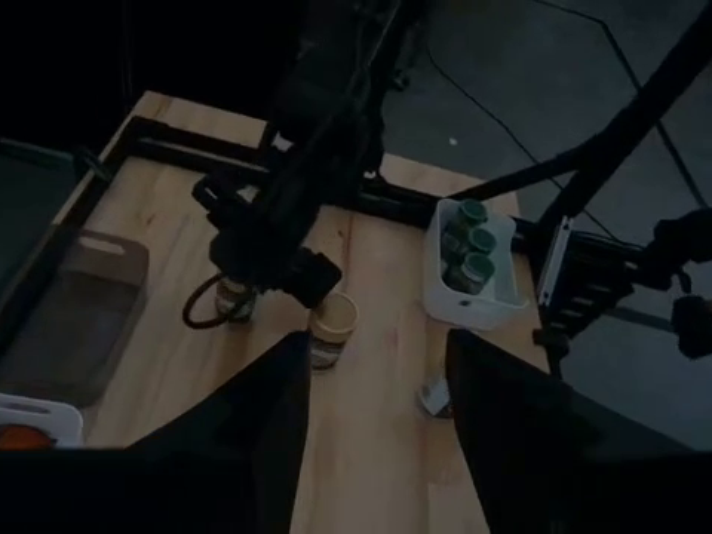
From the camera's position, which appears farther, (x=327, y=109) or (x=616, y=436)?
(x=327, y=109)

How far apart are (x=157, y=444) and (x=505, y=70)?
3.718m

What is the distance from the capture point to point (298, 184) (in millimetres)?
401

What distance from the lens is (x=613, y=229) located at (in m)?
2.325

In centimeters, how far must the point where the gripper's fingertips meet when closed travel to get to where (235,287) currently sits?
49.2

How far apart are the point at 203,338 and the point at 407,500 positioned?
320mm

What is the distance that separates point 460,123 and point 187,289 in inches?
94.93

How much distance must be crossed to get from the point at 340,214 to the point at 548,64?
134.98 inches

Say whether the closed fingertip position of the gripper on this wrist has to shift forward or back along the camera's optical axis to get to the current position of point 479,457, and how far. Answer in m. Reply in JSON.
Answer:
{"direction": "back", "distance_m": 0.022}

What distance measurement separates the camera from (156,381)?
22.32 inches

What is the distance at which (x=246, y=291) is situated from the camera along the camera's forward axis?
0.583 metres

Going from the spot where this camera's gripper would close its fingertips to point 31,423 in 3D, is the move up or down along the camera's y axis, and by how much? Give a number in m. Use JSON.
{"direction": "down", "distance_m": 0.135}

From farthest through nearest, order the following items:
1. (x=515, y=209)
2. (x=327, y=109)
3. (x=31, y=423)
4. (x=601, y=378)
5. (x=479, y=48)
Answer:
(x=479, y=48) → (x=601, y=378) → (x=515, y=209) → (x=31, y=423) → (x=327, y=109)

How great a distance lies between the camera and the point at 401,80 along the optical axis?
2853mm

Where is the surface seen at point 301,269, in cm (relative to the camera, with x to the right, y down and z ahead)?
(-5.9, 0.2, 51.8)

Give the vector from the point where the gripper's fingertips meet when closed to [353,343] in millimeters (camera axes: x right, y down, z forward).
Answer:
(-10, 87, 567)

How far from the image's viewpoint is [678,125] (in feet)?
10.539

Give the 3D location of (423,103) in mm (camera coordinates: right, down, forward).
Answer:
(388, -950, 2804)

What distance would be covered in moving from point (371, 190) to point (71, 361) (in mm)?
544

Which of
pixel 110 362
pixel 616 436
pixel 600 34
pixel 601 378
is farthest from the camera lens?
pixel 600 34

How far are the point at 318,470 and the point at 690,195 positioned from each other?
293.9 cm

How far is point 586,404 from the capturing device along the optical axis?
0.071 metres

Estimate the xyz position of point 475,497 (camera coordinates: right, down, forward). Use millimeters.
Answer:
(144, 280, 582)

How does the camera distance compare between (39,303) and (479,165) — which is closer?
(39,303)

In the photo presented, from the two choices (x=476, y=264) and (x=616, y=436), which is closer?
(x=616, y=436)

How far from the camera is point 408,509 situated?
21.75 inches

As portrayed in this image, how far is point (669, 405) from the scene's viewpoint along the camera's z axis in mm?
1698
